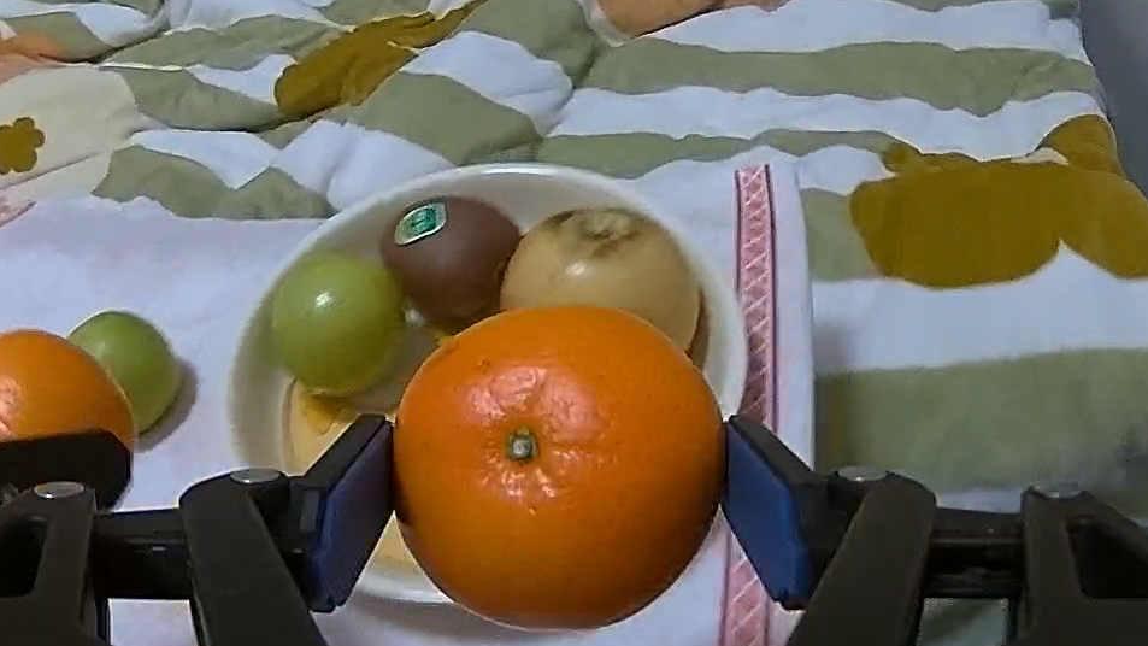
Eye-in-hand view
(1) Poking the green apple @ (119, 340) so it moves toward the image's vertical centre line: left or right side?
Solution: left
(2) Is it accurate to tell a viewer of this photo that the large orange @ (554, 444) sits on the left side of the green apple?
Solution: no
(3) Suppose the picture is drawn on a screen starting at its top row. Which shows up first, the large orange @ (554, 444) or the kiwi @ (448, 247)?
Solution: the kiwi
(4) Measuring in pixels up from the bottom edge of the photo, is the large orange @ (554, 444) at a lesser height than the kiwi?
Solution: yes
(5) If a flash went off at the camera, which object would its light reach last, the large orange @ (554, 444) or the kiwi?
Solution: the kiwi
